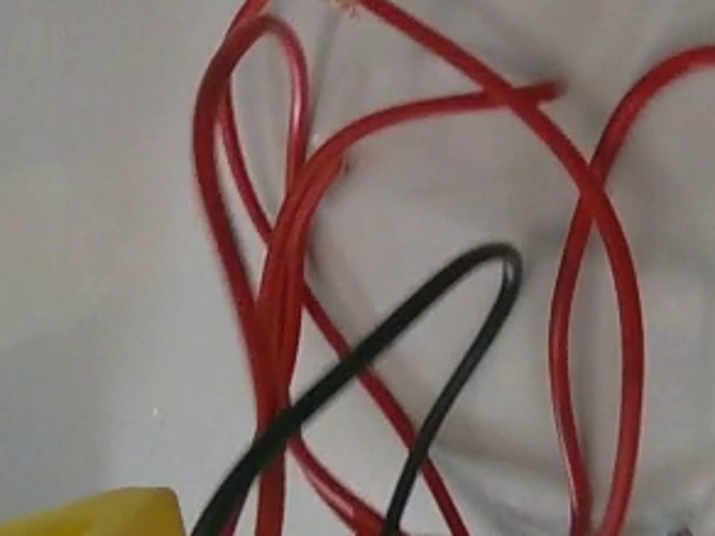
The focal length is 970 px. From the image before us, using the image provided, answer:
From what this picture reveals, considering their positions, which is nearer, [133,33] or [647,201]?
[647,201]

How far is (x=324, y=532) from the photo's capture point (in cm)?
23.7

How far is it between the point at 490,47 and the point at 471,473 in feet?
0.28

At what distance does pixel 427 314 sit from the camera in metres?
0.18

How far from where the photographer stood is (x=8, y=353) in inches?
12.66

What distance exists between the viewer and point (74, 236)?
0.862ft

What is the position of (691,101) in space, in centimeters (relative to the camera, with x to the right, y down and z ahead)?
(4.6, -2.3, 12.8)

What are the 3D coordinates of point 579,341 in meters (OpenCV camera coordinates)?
(0.037, 0.012, 0.159)

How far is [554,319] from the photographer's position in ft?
0.52

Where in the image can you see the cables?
(579, 268)

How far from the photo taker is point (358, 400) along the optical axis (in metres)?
0.21

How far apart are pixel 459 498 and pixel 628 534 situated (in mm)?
39

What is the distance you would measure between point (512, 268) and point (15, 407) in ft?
0.74

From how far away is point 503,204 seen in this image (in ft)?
0.52

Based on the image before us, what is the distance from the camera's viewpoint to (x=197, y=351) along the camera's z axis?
0.800ft

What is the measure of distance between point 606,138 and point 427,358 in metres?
0.07

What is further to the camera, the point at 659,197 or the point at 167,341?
the point at 167,341
